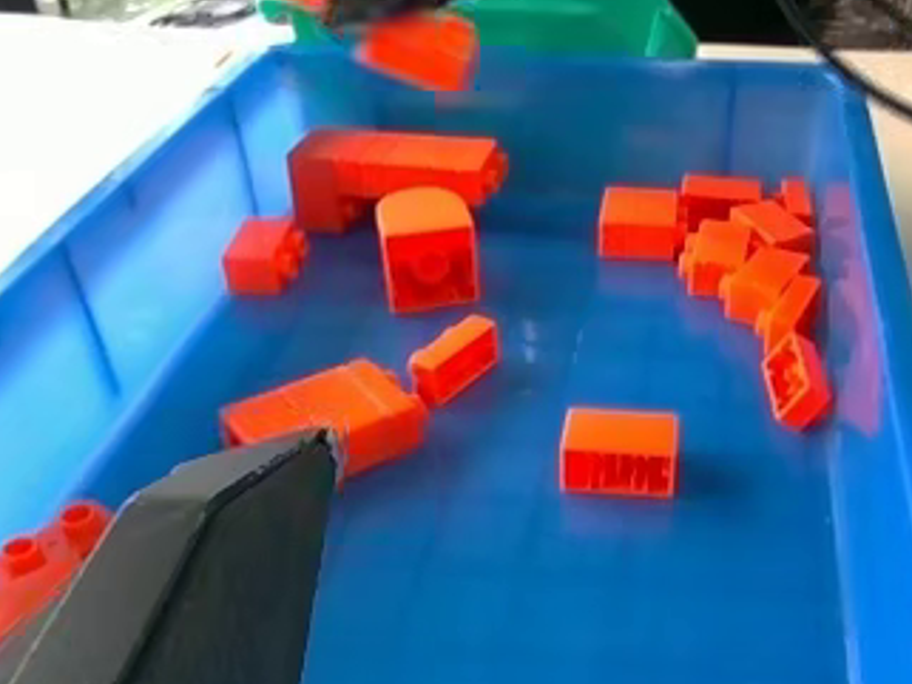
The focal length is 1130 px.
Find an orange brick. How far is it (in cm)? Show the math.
Location: (620, 452)
Endpoints: (560, 448), (676, 456)
Size in pixels = sqrt((676 - 560)**2 + (456 - 448)**2) = 116 px
True size ~ 3.0 cm
Depth = focal length * true size / size in pixels = 1130 * 3.0 / 116 = 29.2 cm
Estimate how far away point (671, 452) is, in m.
0.295
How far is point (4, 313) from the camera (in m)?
0.275
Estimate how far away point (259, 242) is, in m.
0.392
